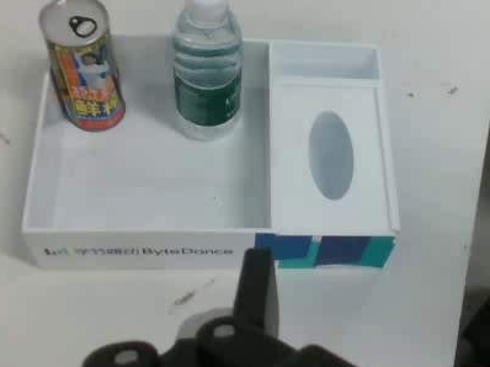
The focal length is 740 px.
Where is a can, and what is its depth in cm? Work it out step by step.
Location: (74, 20)
Edges: (50, 68), (113, 56)
Apparent span = sqrt((113 - 50)^2 + (68 - 56)^2) = 64 px
Real span: about 5.1 cm
Distance = focal length * real span / apparent span = 740 * 5.1 / 64 = 59.0 cm
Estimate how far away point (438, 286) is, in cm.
66.1
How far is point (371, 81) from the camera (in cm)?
67.1
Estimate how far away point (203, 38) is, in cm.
57.6
